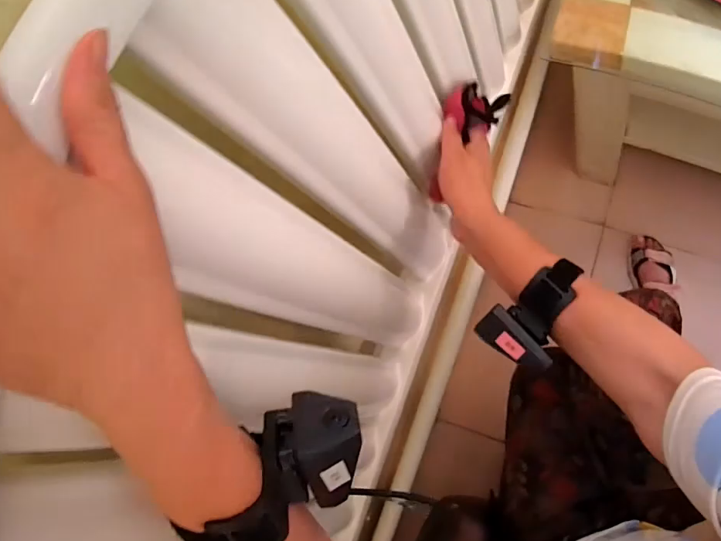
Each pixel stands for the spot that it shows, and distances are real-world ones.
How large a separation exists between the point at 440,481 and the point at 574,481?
47.9 centimetres

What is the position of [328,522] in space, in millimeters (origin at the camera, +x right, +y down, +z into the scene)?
(-47, 299, 516)

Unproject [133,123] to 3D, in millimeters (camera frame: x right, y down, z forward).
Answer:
(-96, -61, 176)

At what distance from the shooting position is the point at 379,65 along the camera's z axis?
1.073 ft

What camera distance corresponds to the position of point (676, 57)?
45.8 cm

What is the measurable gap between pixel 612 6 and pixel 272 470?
665 millimetres

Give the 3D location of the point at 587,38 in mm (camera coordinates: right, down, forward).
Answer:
(280, -309, 515)

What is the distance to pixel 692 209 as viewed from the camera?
0.848 meters

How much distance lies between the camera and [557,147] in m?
0.978

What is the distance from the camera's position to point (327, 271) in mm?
349

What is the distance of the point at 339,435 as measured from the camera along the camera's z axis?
194mm

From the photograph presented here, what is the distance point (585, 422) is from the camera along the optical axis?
471 millimetres

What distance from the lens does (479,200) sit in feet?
1.276

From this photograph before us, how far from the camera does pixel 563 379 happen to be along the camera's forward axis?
1.628 feet

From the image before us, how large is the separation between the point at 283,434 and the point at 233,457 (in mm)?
41

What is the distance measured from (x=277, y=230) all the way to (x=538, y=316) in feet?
0.709
